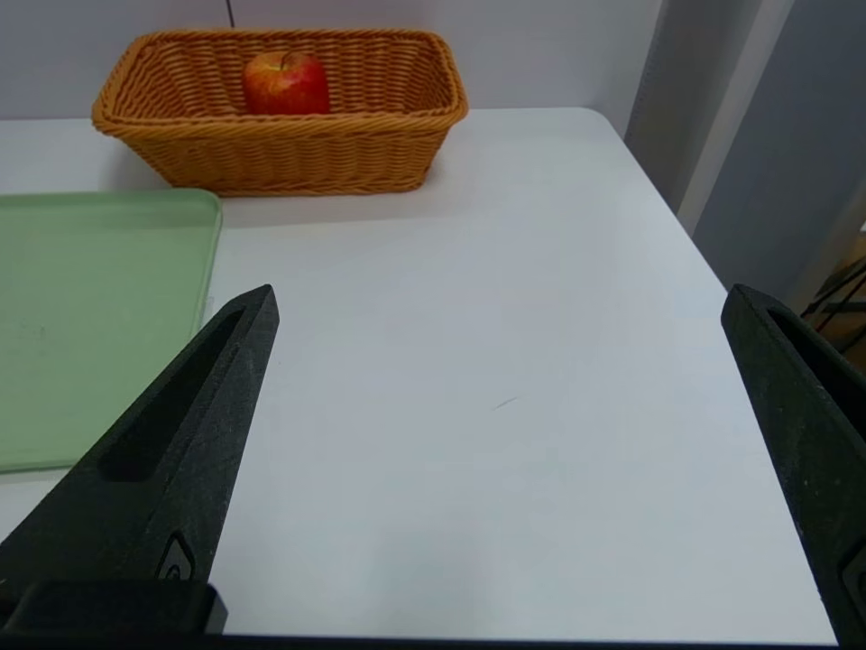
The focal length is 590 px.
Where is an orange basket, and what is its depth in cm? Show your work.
Pixel: (360, 150)
Edge pixels: (92, 114), (466, 111)
Apparent size = sqrt((466 - 92)^2 + (114 - 111)^2) = 374 px
Actual size ≈ 28.7 cm
Depth = focal length * actual size / apparent size = 590 * 28.7 / 374 = 45.3 cm
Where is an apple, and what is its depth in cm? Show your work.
Pixel: (284, 75)
Edge pixels: (243, 83), (327, 83)
Apparent size = 327 - 243 = 84 px
Actual size ≈ 7.3 cm
Depth = focal length * actual size / apparent size = 590 * 7.3 / 84 = 51.3 cm
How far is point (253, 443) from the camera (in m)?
0.350
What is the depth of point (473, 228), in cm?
50.7
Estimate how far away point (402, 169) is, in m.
0.508
